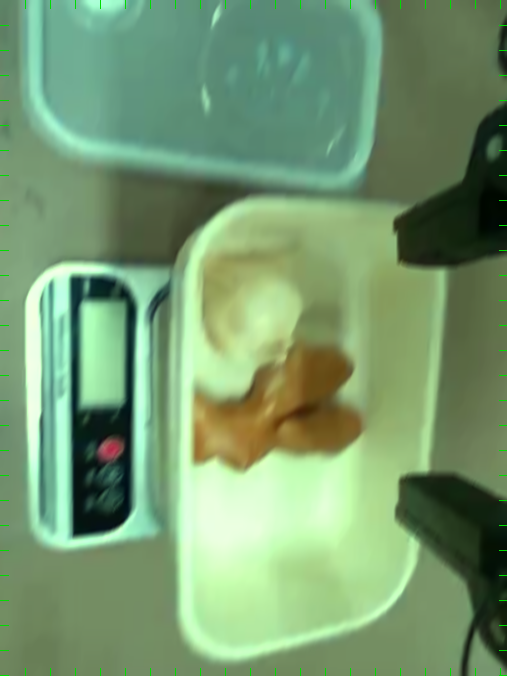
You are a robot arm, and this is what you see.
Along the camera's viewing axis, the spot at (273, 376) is 0.24 metres out.
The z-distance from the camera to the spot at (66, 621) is 0.28 metres.
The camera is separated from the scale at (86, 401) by 0.25 metres.
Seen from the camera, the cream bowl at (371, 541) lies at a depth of 0.26 metres.
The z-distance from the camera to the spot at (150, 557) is 0.29 metres.
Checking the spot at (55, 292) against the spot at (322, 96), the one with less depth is the spot at (55, 292).
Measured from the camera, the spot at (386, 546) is 0.25 metres away.
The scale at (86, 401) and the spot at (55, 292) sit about 0.06 metres from each other.
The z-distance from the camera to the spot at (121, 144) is 0.25 metres.
